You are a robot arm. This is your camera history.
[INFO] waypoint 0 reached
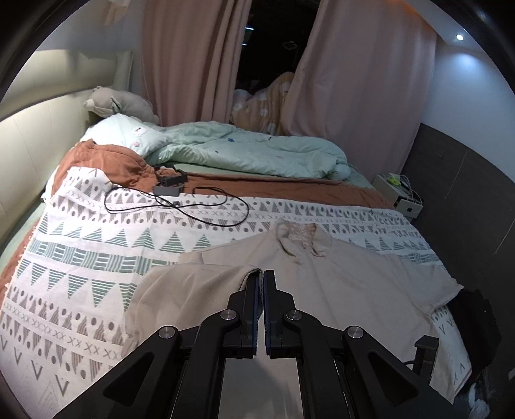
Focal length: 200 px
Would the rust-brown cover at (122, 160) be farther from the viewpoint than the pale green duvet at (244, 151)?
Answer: No
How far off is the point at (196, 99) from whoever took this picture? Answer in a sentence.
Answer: That's 43.5 inches.
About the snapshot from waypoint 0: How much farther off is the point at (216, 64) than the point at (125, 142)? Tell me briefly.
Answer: Something like 12.9 inches.
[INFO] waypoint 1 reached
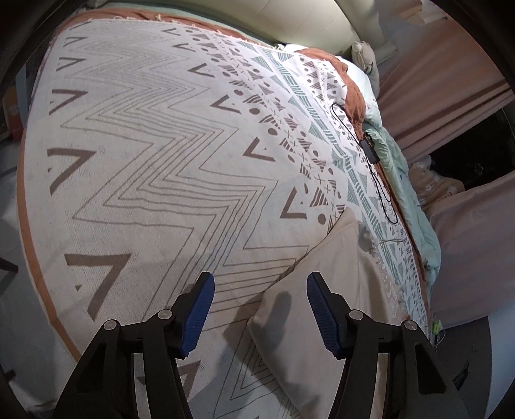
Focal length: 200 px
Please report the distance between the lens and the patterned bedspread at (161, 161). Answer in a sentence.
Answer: Its depth is about 5.4 inches.
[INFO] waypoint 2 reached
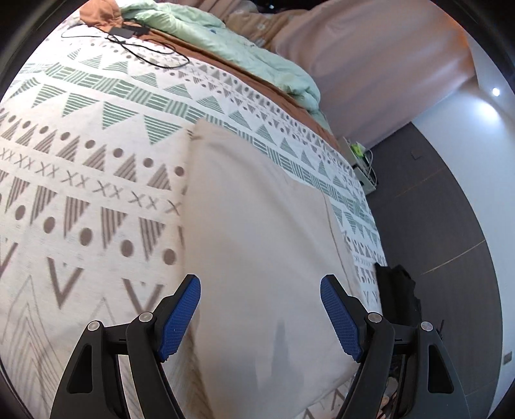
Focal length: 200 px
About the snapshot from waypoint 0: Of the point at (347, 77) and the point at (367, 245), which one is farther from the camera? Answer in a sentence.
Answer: That's the point at (347, 77).
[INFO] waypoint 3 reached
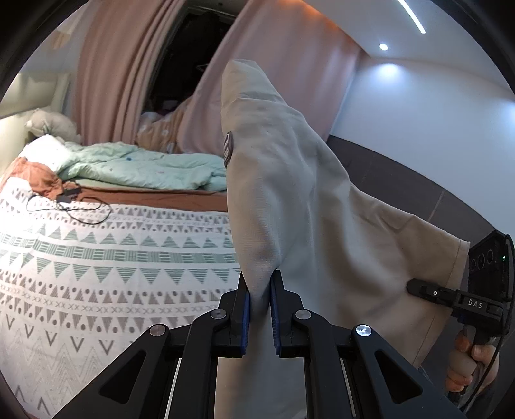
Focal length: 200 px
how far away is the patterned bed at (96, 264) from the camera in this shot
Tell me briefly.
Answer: About 17.7 inches.
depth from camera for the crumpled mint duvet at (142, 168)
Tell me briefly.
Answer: 41.7 inches or so.
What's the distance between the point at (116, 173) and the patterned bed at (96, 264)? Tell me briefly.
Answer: Around 25.4 inches, point to point.
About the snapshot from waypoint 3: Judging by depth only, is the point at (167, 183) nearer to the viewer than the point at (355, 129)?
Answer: Yes
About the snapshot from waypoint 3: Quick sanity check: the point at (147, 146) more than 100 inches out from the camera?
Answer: No
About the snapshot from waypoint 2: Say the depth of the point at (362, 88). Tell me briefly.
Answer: Close to 44.9 inches.
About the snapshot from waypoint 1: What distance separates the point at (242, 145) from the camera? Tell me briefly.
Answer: Close to 8.2 inches.
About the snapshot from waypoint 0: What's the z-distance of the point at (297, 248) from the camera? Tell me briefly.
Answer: Roughly 20.8 inches from the viewpoint.
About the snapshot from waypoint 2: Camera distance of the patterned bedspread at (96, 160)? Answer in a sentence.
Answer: I'd say 6.6 inches.
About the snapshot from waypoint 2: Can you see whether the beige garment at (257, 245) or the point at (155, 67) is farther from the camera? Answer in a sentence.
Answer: I'd go with the point at (155, 67).
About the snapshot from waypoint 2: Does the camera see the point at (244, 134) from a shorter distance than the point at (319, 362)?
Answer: No
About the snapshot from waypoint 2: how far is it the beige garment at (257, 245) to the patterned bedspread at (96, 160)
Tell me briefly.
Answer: Around 9.3 inches, point to point.
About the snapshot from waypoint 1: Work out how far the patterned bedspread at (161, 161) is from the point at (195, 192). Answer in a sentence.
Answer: My estimate is 1.5 inches.
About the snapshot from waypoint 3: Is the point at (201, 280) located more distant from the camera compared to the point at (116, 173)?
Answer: No
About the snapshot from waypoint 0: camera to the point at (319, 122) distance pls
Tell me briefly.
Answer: About 48.5 inches.
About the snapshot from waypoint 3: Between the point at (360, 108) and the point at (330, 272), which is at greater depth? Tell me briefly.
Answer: The point at (360, 108).
